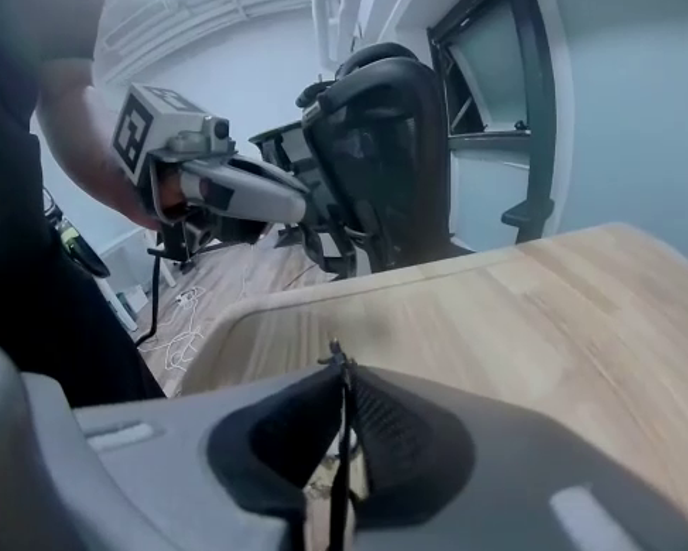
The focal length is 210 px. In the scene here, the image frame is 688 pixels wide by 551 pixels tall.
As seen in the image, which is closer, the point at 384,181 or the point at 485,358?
the point at 485,358

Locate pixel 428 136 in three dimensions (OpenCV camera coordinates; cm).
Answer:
(12.1, -19.8, 25.6)

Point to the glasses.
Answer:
(335,466)

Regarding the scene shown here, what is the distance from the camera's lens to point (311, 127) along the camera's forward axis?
488 millimetres

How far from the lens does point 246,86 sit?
1.759 m

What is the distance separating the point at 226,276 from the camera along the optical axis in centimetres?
212.0

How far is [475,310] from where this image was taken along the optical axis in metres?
0.186

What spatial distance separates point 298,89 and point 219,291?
2304 mm

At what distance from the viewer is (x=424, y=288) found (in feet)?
0.755

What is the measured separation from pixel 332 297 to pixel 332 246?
33.38 inches

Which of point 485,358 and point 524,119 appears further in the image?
point 524,119

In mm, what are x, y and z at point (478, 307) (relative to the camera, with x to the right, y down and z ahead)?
(131, 33, 188)

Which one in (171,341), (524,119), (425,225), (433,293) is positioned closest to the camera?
(433,293)

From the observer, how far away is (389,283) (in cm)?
25.2

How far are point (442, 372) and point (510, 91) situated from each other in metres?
1.653

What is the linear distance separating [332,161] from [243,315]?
500mm

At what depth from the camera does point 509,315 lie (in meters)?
0.169

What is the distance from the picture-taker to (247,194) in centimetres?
13.4
